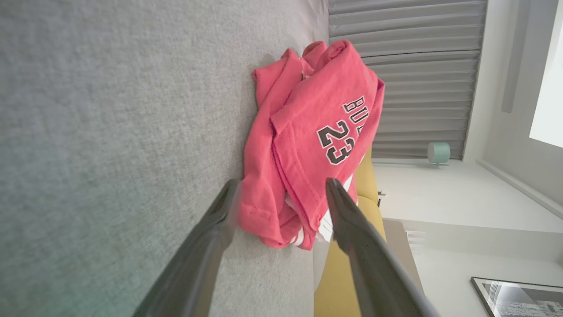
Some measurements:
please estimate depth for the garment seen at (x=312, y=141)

Approximately 18.1 centimetres.

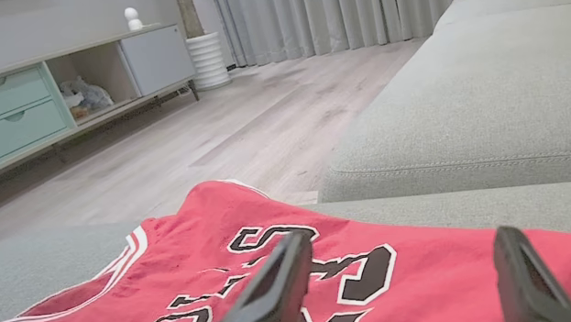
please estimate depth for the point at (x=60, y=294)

Approximately 35.4 centimetres.

